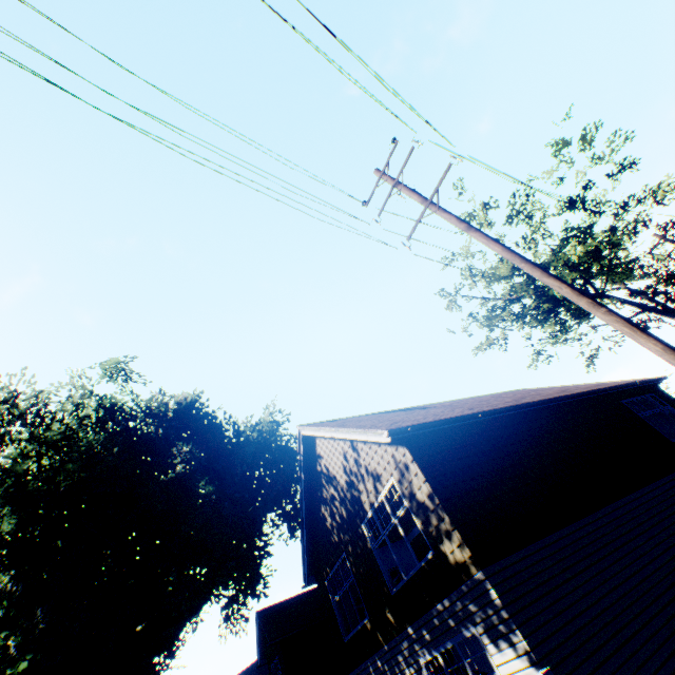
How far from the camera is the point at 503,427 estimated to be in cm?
1070

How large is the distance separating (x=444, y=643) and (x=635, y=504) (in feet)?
21.7

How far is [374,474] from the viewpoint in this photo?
34.1ft

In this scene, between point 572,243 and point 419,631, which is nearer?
point 419,631

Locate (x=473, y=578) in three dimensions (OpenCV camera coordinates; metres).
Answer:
(2.87, 5.10, 7.14)

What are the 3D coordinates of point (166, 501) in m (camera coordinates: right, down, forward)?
(-12.43, 11.90, 24.48)

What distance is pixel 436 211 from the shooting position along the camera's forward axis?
8375 millimetres

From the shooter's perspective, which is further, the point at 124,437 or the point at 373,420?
the point at 124,437

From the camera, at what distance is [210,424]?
29547 mm

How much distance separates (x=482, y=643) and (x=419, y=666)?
3.04m

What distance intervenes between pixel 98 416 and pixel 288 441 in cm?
1613

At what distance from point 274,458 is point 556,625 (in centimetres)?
2524

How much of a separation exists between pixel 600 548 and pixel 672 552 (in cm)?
230

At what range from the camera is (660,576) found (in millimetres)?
7953

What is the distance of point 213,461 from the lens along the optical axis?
96.7 ft

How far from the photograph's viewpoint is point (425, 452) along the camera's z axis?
9031 millimetres

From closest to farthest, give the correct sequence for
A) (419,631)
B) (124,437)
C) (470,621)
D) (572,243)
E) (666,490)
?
(470,621)
(419,631)
(666,490)
(572,243)
(124,437)

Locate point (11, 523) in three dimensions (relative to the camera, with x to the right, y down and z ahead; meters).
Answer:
(-19.63, 11.19, 20.30)

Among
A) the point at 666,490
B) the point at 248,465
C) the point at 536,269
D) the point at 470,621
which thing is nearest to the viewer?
the point at 536,269

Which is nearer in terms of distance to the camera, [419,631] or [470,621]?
[470,621]

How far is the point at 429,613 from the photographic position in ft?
27.5

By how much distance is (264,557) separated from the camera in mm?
33031

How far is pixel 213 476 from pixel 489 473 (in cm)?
2699
